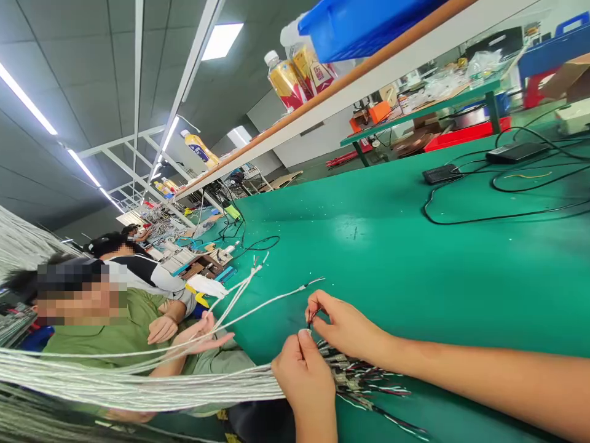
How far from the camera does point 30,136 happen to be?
1628 mm

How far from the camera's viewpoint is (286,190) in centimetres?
142.4

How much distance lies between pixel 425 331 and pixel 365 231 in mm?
450

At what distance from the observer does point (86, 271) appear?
486 millimetres

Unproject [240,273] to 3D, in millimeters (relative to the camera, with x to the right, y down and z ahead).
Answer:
(-207, 254, 695)

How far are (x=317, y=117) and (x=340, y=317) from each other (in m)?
0.423

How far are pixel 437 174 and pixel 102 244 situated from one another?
1662 mm

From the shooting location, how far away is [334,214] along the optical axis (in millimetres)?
802

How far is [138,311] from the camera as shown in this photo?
62.1cm

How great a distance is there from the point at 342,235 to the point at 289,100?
1.674 ft

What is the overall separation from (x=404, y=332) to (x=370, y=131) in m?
2.377

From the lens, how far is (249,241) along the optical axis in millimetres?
922

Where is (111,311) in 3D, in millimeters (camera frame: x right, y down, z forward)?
(-621, 410, 544)

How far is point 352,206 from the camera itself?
801mm

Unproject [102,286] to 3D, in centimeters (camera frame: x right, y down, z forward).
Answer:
(-63.5, 28.6, 52.4)

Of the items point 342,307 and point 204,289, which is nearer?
point 342,307

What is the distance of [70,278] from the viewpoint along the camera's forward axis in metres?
0.454

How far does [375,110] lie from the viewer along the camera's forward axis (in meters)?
2.190

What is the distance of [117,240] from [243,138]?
1.152 meters
